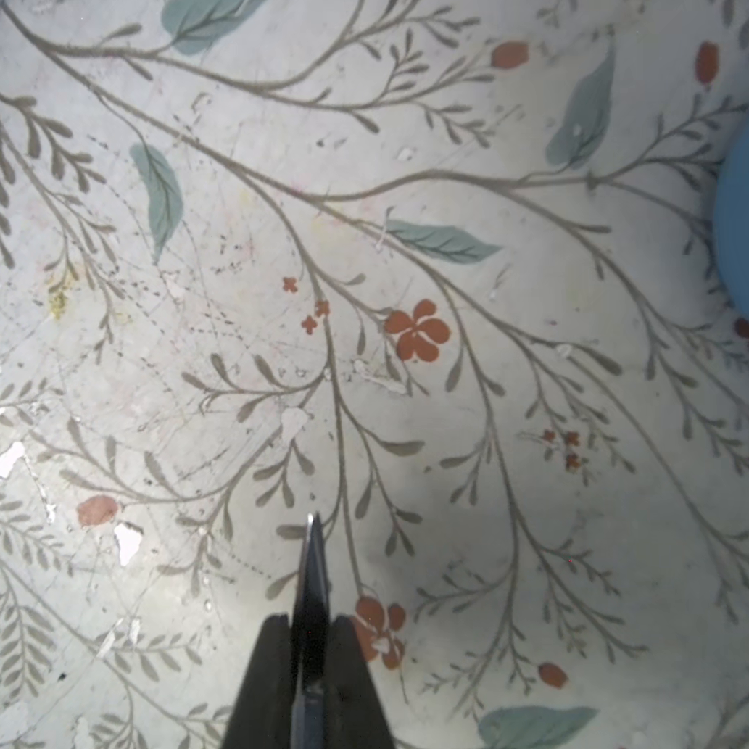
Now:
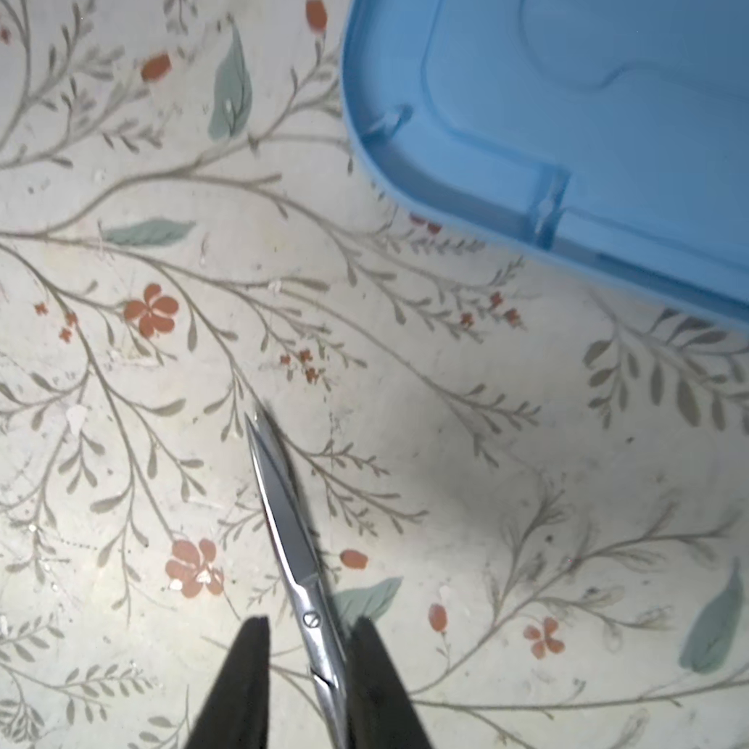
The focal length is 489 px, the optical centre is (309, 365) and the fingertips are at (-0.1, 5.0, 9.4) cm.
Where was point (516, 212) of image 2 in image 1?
out of view
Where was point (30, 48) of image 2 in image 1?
out of view
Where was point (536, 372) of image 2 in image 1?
out of view
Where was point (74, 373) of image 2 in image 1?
[305, 371]
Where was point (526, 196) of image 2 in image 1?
out of view
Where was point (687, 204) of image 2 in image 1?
out of view
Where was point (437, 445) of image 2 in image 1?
[681, 581]
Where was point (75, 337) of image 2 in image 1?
[320, 331]
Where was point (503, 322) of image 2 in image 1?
out of view
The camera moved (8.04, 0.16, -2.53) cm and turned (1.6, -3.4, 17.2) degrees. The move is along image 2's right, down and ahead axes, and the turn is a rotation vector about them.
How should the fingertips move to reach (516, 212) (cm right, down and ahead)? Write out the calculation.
Match in image 1: out of view, so can't triangulate
Depth ≈ 13.8 cm
Right of the camera ≈ 5.9 cm
Down from the camera ≈ -4.1 cm
From the fingertips = (right, down, depth) − fingertips = (5.9, -4.1, 13.8) − (-0.1, 5.0, 9.4) = (6.0, -9.1, 4.4) cm
Would closing now pinch that exact spot? no
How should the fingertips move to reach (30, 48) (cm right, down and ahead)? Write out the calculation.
Match in image 1: out of view, so can't triangulate
Depth ≈ 14.8 cm
Right of the camera ≈ -8.4 cm
Down from the camera ≈ -9.0 cm
From the fingertips = (right, down, depth) − fingertips = (-8.4, -9.0, 14.8) − (-0.1, 5.0, 9.4) = (-8.3, -14.0, 5.4) cm
Would closing now pinch that exact spot? no
